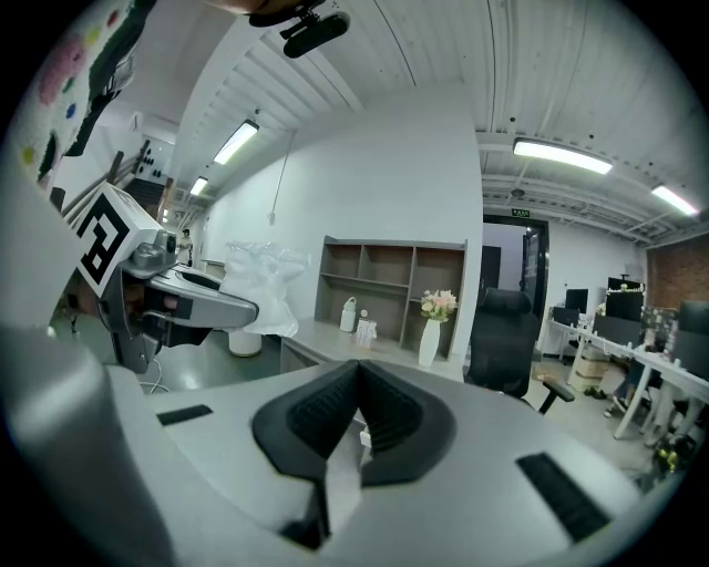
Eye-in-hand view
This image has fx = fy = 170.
Give me the direct distance from the white vase at (431,338) to pixel (221,258). Measure in cm.
Answer:
Approximately 358.9 centimetres
How much more distant than the white vase at (431,338) is pixel (445,165)? Measure in cm.
Answer:
Approximately 20.5 centimetres
Range to pixel (485,208)? Measure in cm.
Answer:
Approximately 262.6 centimetres
is pixel (441,169) closer than 210 centimetres to the camera
True or false?
Answer:
True
How far from the camera would you say pixel (427,280) is? Measure in cm.
Answer:
Approximately 90.8 centimetres
what is distance of pixel (280,303) to the camera
Measure in cm.
Answer:
Approximately 16.7 centimetres
Estimate the camera's range to pixel (221,258). Measure in cm.
Answer:
Approximately 262.4 centimetres
Distance of pixel (249,316) from the lens? Measure in cm.
Answer:
Approximately 14.1 centimetres
